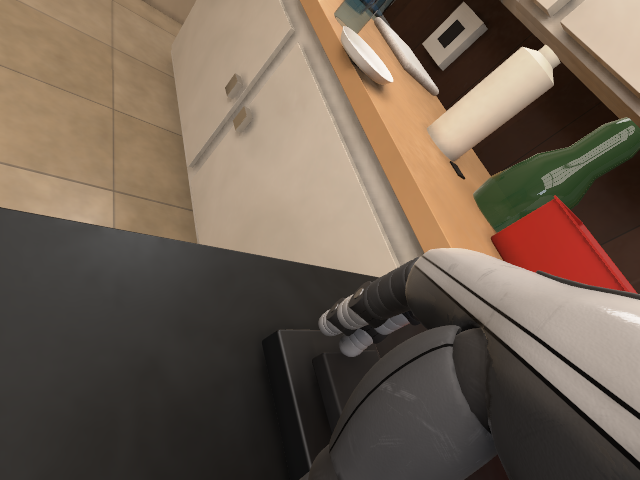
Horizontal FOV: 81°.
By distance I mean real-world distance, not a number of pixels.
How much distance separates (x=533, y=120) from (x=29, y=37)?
221.8 centimetres

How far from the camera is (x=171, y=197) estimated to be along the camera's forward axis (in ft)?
4.929

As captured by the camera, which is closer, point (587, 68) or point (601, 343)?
point (601, 343)

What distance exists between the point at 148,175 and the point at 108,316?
4.807 feet

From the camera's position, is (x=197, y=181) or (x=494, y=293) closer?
(x=494, y=293)

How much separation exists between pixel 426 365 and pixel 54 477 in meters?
0.139

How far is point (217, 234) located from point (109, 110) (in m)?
0.787

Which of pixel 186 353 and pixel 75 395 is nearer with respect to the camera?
pixel 75 395

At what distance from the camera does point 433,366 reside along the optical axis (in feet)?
0.258

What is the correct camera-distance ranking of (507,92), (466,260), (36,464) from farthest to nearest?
(507,92)
(36,464)
(466,260)

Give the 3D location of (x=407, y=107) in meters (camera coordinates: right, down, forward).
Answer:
(0.254, -0.385, 1.081)

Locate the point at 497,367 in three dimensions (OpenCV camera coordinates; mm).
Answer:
(33, 23, 68)

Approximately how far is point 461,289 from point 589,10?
1.676m

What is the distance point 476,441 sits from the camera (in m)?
0.074

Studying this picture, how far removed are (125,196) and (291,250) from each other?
30.12 inches

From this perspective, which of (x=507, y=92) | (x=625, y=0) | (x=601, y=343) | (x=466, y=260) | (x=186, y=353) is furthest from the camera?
(x=625, y=0)

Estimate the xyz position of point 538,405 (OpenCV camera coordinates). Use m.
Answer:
(0.034, 0.026, 0.058)

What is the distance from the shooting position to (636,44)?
3.810ft

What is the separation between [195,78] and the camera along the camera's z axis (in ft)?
5.364

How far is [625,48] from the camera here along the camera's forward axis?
46.45 inches

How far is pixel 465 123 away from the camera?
1.013 meters

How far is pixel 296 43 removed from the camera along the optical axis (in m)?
1.125

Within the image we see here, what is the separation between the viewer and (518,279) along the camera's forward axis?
0.283 feet
